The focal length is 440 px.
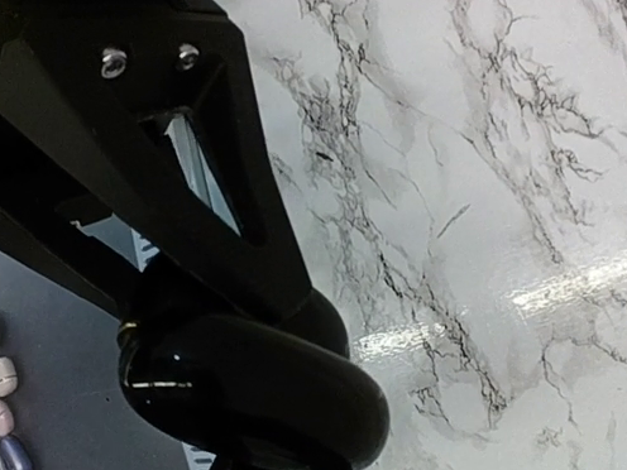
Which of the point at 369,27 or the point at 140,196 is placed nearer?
the point at 140,196

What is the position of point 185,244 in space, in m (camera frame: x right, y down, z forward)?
(-0.023, 0.002, 0.077)

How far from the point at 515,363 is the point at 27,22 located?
0.273 meters

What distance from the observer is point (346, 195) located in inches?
11.27

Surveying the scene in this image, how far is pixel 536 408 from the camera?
22.8 centimetres

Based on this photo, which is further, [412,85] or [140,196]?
[412,85]

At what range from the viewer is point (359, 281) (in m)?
0.278

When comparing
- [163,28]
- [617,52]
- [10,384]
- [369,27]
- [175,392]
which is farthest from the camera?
[10,384]

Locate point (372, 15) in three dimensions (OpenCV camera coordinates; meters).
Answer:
(0.045, -0.160, 0.291)

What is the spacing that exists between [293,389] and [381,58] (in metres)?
0.270

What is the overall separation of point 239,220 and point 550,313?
0.216 m

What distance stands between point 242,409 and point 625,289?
0.252 m

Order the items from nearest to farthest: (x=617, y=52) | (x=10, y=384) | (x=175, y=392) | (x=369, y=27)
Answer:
(x=175, y=392) → (x=617, y=52) → (x=369, y=27) → (x=10, y=384)

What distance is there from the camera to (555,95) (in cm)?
24.0

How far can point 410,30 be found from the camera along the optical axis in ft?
0.915

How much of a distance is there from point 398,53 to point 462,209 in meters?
0.115

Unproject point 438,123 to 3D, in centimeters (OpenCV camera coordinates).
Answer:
(8.1, -7.2, 26.8)

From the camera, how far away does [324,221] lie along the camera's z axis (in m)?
0.291

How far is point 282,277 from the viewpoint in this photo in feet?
0.285

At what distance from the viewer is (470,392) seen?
9.65 inches

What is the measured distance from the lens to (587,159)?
0.758ft

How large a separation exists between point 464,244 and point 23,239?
0.762 feet
